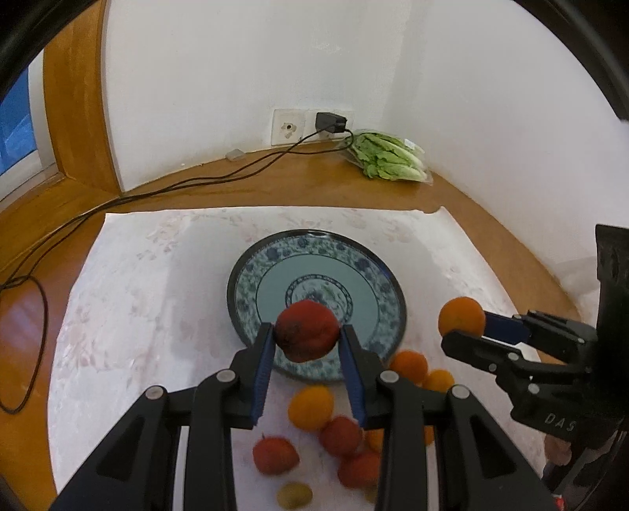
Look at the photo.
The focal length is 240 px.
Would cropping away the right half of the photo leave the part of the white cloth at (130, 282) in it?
Yes
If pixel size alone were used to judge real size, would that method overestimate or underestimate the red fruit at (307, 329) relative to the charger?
Overestimate
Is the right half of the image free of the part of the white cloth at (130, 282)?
Yes
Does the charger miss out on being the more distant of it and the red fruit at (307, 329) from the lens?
No
